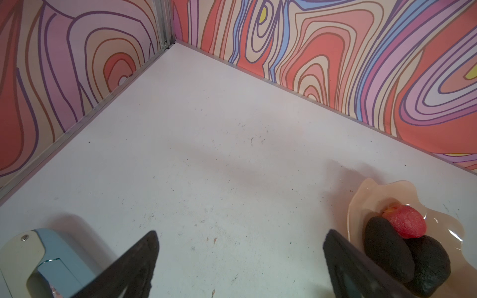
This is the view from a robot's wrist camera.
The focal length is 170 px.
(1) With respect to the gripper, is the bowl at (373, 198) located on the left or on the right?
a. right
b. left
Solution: a
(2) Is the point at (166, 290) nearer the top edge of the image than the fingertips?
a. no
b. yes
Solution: a
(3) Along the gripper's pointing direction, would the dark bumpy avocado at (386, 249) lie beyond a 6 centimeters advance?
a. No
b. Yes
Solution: b
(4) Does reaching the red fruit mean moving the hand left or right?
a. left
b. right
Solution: b
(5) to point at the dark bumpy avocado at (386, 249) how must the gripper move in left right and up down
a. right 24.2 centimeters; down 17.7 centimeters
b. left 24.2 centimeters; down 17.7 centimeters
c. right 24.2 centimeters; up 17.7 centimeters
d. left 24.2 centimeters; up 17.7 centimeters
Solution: a
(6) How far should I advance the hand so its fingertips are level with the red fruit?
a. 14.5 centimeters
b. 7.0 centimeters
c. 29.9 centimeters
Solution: a
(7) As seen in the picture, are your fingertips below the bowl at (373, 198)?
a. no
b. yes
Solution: b
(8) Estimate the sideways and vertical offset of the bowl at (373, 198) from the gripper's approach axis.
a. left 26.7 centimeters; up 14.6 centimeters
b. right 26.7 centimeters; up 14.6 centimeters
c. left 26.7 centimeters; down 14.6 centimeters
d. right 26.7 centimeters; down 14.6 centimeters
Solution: d
